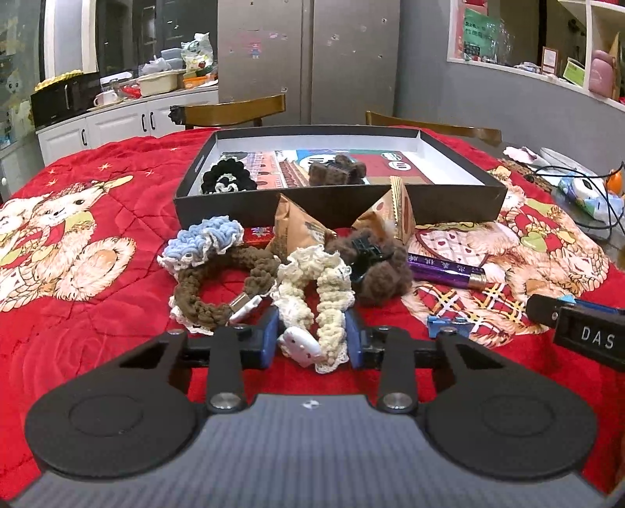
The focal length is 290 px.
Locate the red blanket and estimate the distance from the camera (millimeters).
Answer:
(98, 313), 162 millimeters

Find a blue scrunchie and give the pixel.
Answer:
(205, 238)

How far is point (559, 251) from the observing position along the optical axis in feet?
0.766

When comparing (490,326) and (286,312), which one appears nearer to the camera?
(286,312)

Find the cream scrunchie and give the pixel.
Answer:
[313, 297]

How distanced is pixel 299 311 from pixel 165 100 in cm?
183.0

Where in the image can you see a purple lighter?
(445,270)

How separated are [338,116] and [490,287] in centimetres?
143.2

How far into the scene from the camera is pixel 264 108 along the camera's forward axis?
103.4 centimetres

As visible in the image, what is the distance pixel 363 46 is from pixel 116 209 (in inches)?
57.49

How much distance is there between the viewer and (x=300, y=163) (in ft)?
1.208

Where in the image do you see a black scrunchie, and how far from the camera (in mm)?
(227, 178), 271 mm

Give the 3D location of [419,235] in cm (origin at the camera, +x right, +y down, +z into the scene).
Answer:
(9.6, -1.0, 25.1)

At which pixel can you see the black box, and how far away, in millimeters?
[336, 205], 243 millimeters

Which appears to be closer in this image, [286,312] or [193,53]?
[286,312]

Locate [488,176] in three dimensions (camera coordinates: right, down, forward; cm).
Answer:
(20.5, -8.1, 29.0)

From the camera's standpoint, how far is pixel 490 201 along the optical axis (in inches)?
10.43

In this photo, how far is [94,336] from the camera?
0.146 metres

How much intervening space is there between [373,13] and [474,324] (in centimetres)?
160.4

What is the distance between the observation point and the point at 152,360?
0.264ft

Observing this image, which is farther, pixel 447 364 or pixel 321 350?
pixel 321 350

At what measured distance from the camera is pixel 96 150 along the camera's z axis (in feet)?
1.534

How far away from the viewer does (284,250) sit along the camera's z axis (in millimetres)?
194
